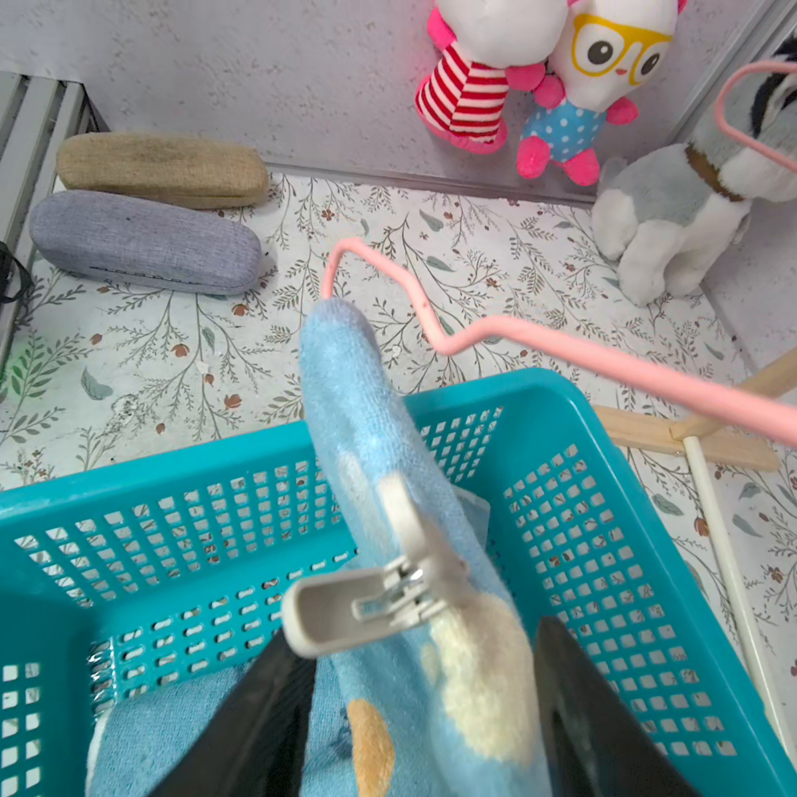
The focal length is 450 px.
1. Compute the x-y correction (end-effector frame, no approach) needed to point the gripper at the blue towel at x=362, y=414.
Left 20 millimetres, up 17 millimetres.
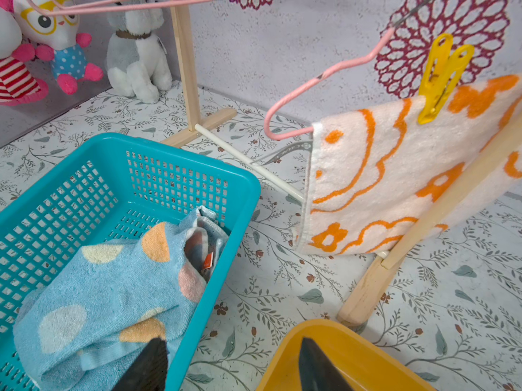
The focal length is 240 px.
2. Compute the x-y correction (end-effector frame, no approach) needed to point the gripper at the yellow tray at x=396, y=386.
Right 157 millimetres, down 156 millimetres.
